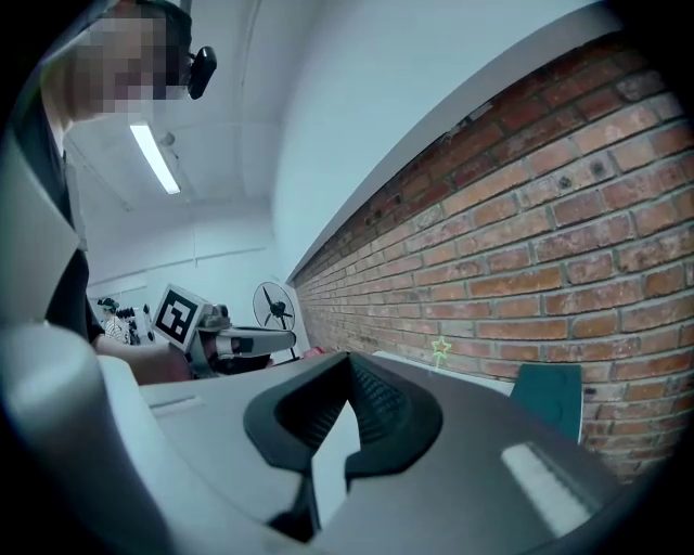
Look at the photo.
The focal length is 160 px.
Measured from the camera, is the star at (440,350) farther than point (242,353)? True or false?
True.
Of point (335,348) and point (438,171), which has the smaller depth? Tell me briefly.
I'd say point (438,171).
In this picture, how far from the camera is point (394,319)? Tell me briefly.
Point (394,319) sits about 677 mm away.
